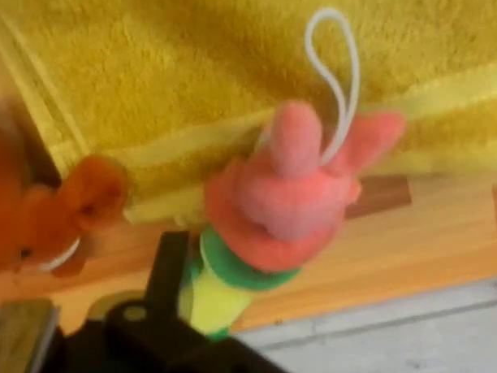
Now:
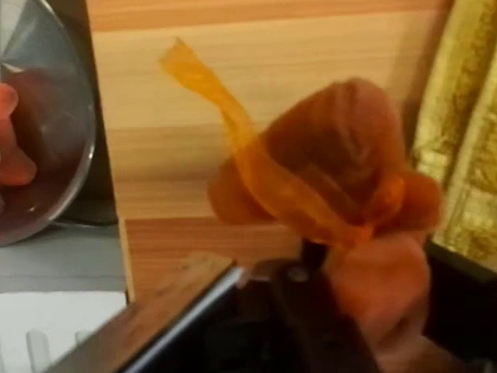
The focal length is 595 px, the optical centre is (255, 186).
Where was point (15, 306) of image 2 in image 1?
out of view
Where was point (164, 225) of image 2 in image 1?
out of view
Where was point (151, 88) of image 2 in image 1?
out of view
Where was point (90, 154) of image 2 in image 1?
out of view
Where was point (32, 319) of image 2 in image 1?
out of view
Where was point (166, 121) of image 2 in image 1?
out of view
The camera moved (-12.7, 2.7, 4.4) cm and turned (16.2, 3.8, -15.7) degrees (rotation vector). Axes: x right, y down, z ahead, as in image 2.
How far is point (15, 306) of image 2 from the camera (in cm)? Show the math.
Match in image 1: out of view, so can't triangulate
Estimated depth ≈ 21.4 cm
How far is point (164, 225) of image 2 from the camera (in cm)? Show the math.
Match in image 1: out of view, so can't triangulate
Estimated depth ≈ 19.4 cm
